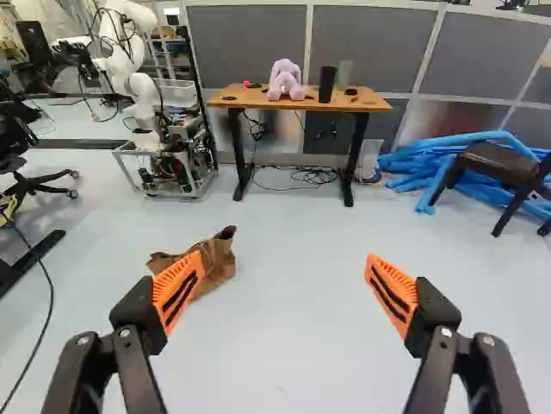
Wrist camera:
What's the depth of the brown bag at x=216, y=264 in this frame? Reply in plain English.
The camera is separated from the brown bag at x=216, y=264 by 1.03 m.
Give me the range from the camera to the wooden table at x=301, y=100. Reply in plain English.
The camera sees the wooden table at x=301, y=100 at a depth of 1.22 m.
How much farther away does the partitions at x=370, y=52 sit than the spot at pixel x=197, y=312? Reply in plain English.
From the camera, the partitions at x=370, y=52 is more distant than the spot at pixel x=197, y=312 by 0.52 m.
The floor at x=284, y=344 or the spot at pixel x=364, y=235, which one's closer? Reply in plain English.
Of the spot at pixel x=364, y=235 and the floor at x=284, y=344, the shallower in depth is the floor at x=284, y=344.
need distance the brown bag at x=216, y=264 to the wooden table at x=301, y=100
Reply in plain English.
Between the brown bag at x=216, y=264 and the wooden table at x=301, y=100, the distance is 1.04 m.
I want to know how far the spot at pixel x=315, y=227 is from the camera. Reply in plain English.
The z-distance from the camera to the spot at pixel x=315, y=227 is 1.42 m.
